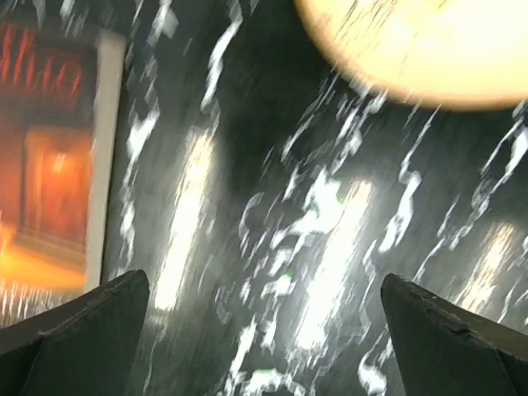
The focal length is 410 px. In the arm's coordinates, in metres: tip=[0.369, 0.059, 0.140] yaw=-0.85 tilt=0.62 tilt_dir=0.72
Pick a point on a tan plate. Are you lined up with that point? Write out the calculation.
Tan plate: pixel (456, 41)
Where the gripper would land if lowered straight down: (266, 212)
Error right in the picture ≈ 0.107 m
Error up in the picture ≈ 0.105 m
Picture right, in the arm's axes = (cos(yaw), sin(yaw)) = (cos(-0.85), sin(-0.85)) = (0.660, -0.751)
Picture up, in the arm's axes = (-sin(yaw), cos(yaw)) = (0.751, 0.660)
Move = error right * picture right + error up * picture up = 0.107 * (0.660, -0.751) + 0.105 * (0.751, 0.660) = (0.149, -0.011) m
New position = tip + move = (0.369, 0.059) + (0.149, -0.011) = (0.518, 0.048) m
Distance to move = sqrt(0.149^2 + (-0.011)^2) = 0.149 m
Lined up (within 0.02 m)? 0.149 >= 0.02, so no
